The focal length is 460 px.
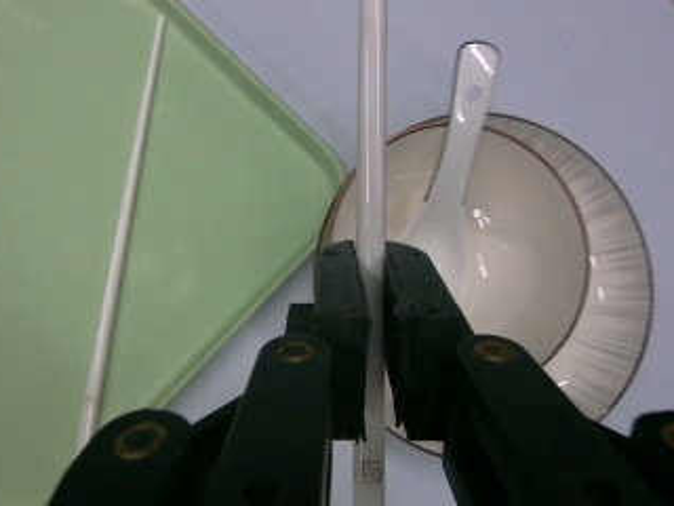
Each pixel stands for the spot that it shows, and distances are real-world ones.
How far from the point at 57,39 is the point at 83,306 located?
0.15 metres

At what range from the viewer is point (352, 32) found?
27.6 cm

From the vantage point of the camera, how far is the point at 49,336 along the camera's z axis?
0.24 m

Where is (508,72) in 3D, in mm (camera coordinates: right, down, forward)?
(106, -111, 284)

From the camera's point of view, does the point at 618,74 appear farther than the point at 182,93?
Yes

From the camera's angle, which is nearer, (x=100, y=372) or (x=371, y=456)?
(x=371, y=456)

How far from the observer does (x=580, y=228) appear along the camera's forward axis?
0.20 meters

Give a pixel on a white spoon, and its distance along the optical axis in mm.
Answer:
(458, 135), 197 mm

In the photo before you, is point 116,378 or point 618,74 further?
point 618,74

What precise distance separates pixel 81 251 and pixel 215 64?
12.9 cm

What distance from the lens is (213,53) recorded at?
25.8 centimetres

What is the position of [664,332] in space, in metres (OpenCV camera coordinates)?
(0.197, 0.048, 0.277)

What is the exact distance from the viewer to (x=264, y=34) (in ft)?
0.89

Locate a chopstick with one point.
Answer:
[369, 127]

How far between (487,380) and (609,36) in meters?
0.32

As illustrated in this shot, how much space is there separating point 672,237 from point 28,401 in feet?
1.25

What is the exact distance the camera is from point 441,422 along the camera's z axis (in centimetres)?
7.7

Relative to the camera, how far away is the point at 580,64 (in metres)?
0.29

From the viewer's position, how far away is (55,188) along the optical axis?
24.5cm

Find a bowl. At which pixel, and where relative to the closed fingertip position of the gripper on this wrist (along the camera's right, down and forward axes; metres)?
(559,254), offset (0.095, -0.006, 0.098)
